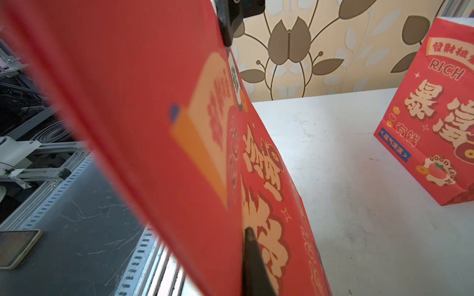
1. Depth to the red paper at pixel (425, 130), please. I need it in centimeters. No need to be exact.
33
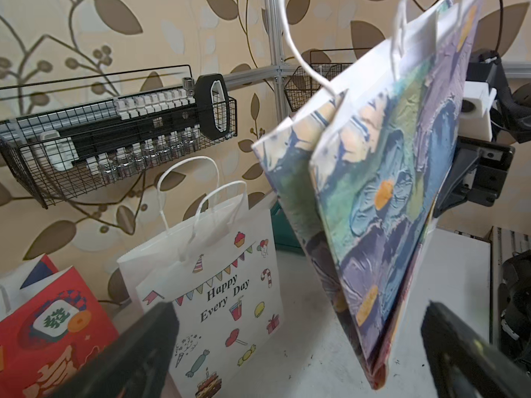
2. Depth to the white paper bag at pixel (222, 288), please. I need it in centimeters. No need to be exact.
39
